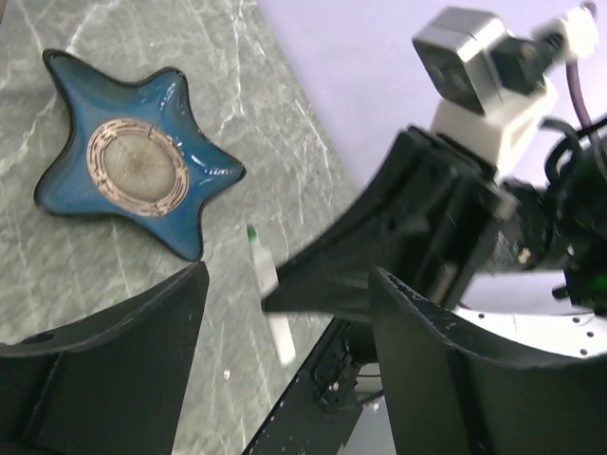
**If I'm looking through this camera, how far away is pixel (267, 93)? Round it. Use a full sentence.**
In this image, the depth of pixel (267, 93) is roughly 0.58m.

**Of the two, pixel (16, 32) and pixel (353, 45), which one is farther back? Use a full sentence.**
Of pixel (16, 32) and pixel (353, 45), the camera is farther from pixel (353, 45).

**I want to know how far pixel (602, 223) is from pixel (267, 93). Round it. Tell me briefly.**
Straight-line distance, pixel (602, 223) to pixel (267, 93): 0.49m.

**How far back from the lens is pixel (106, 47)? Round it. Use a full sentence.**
The camera is separated from pixel (106, 47) by 0.40m.

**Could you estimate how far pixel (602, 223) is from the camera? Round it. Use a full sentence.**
The distance between the lens and pixel (602, 223) is 0.19m.

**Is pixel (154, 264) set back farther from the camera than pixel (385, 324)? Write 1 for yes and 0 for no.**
1

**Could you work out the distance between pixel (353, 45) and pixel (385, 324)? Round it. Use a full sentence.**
The Euclidean distance from pixel (353, 45) to pixel (385, 324) measures 0.63m.

